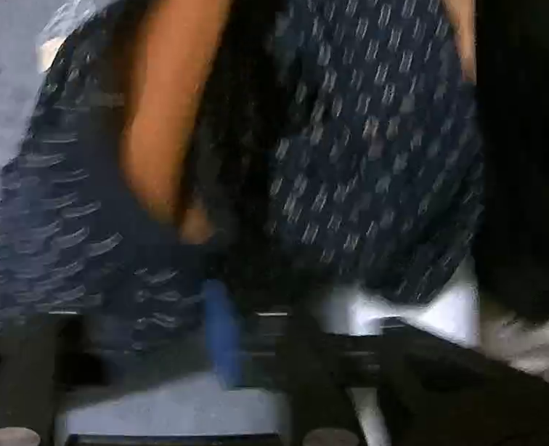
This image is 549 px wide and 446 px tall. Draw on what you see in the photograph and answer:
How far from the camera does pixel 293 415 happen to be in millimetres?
70

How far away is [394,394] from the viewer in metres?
0.08

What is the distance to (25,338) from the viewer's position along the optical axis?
0.294 feet

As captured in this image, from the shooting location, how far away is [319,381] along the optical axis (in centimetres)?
8.0

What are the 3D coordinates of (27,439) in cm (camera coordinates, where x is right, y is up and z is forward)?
(-2.9, -2.8, 5.9)

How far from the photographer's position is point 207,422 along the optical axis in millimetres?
253

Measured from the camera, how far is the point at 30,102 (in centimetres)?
44.1

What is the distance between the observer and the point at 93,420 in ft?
0.85

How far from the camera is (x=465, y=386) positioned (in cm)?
8.1

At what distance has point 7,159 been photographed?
40.2cm

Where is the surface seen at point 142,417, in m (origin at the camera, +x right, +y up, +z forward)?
(-0.063, -0.100, 0.258)
